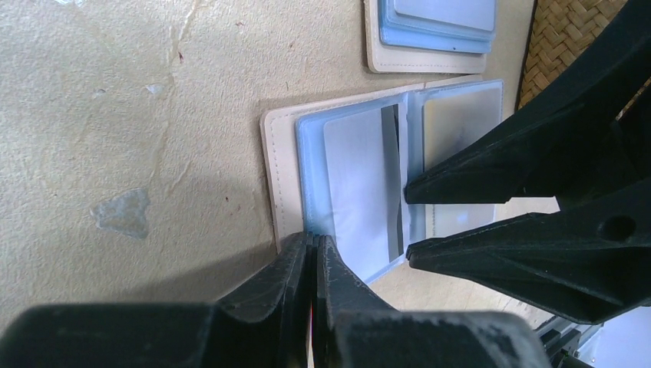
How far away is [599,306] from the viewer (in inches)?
5.33

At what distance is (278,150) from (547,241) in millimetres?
105

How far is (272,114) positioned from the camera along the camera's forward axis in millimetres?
131

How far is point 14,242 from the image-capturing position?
9.3 centimetres

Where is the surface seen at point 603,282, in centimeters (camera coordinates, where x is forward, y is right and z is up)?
(12.5, 10.4, -3.7)

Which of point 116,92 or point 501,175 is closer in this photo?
point 116,92

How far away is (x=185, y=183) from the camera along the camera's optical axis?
11.8 centimetres

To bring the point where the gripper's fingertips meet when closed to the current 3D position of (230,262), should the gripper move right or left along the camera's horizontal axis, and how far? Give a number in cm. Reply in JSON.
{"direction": "left", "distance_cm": 3.3}

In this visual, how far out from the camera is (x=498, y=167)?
15.8 cm

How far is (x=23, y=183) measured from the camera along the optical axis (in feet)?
0.300

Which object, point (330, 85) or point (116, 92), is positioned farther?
point (330, 85)

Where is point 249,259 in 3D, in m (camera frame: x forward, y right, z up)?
(0.141, -0.034, -0.032)

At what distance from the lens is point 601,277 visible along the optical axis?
125 millimetres

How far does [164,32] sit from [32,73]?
0.037m

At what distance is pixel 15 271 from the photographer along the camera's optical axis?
95 mm

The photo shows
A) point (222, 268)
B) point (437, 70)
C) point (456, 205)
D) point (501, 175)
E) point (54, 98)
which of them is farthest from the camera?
point (456, 205)

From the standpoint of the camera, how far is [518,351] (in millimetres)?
30

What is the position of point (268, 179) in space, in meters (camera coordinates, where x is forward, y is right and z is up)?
(0.136, -0.025, 0.003)

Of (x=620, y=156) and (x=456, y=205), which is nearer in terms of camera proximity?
(x=620, y=156)

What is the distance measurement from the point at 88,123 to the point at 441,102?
0.156 meters

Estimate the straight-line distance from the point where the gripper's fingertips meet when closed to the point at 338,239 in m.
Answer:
0.015

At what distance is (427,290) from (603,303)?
0.112 m

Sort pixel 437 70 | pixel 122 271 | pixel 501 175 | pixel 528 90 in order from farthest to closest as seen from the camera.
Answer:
pixel 528 90 → pixel 437 70 → pixel 501 175 → pixel 122 271

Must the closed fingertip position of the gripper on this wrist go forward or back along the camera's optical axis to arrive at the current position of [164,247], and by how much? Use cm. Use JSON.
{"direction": "back", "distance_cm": 3.0}

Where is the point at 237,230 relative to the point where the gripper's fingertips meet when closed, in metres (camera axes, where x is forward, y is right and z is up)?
(-0.014, -0.030, 0.006)

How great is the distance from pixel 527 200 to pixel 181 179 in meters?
0.302

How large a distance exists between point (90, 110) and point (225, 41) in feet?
0.158
